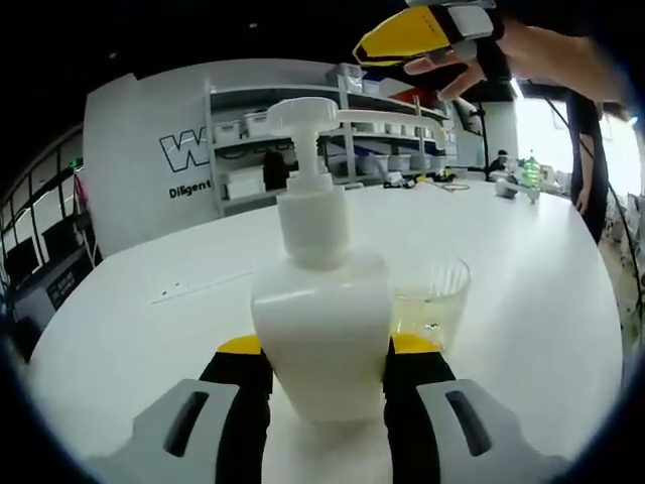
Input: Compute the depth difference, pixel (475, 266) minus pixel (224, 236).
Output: Roughly -32.2 centimeters
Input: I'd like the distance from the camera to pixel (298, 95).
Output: Roughly 201.7 centimeters
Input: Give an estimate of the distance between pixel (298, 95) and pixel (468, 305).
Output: Roughly 257.3 centimeters
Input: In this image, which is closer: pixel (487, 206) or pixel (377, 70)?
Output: Pixel (487, 206)
